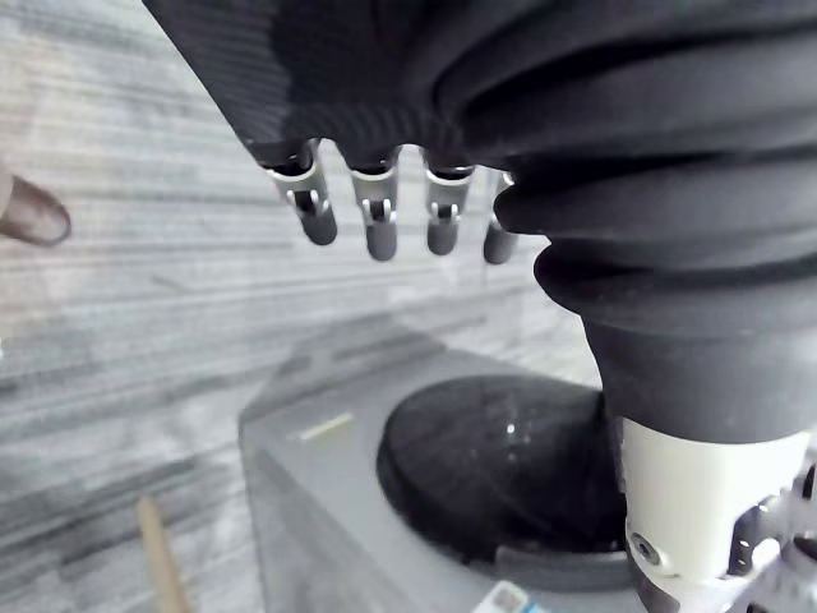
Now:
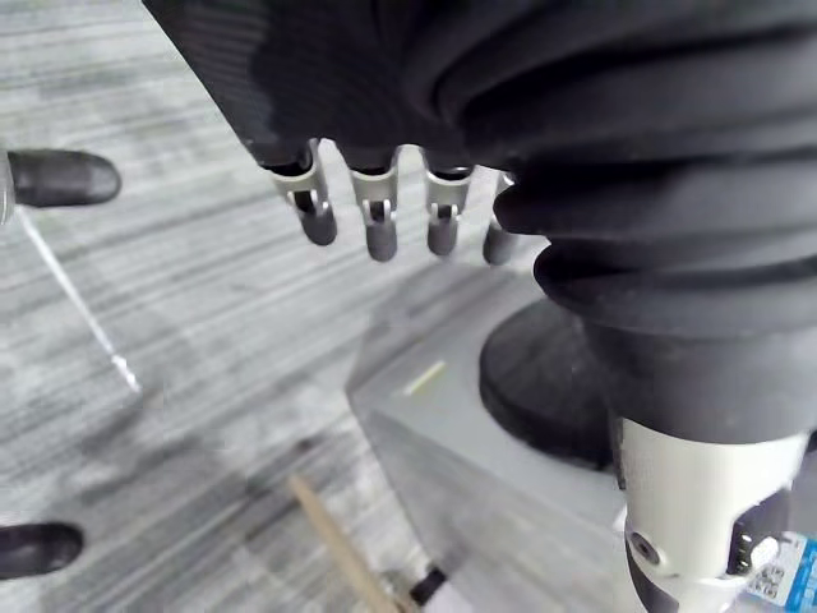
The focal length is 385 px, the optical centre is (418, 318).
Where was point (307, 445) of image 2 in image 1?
[174, 468]
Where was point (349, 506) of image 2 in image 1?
[197, 550]
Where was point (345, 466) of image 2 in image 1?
[209, 503]
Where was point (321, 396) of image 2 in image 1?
[209, 418]
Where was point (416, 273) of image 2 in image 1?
[354, 319]
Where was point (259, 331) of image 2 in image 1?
[166, 331]
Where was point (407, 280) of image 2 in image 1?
[341, 324]
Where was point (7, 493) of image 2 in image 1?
out of view
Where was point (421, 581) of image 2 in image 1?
out of view
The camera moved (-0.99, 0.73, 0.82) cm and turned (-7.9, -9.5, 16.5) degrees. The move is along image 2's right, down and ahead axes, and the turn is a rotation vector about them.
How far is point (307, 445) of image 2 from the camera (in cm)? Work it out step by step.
In image 1: (174, 468)
Lens distortion: small
Without the rotation = (174, 468) rotated by (7.9, 9.5, -16.5) degrees = (302, 448)
Parallax in x = 302 - 307 = -5 px, too small to triangulate
Depth by eye: about 71.3 cm
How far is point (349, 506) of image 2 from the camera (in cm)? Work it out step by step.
In image 1: (197, 550)
Lens distortion: small
Without the rotation = (197, 550) rotated by (7.9, 9.5, -16.5) degrees = (343, 509)
Parallax in x = 343 - 349 = -6 px, too small to triangulate
Depth by eye: about 77.8 cm
